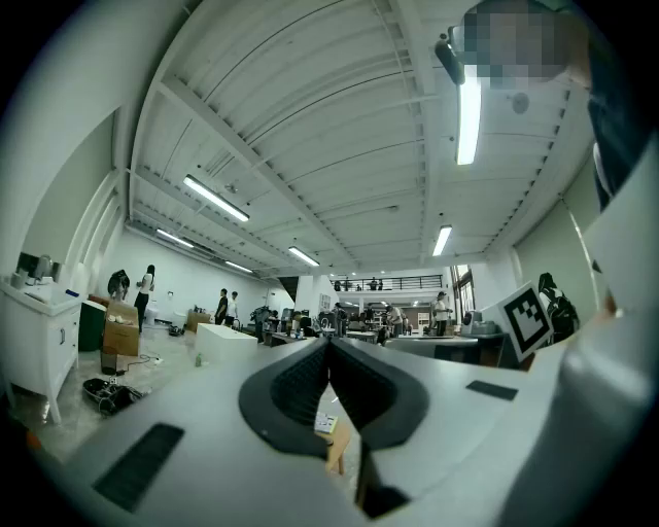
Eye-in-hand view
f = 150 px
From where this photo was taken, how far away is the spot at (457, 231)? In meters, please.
2.58
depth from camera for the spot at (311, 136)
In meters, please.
1.37
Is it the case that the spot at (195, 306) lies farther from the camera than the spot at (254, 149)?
yes
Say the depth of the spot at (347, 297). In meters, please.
4.97
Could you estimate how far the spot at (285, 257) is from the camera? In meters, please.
4.43
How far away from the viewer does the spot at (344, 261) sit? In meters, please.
4.53
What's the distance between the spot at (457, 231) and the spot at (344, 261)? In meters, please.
2.96
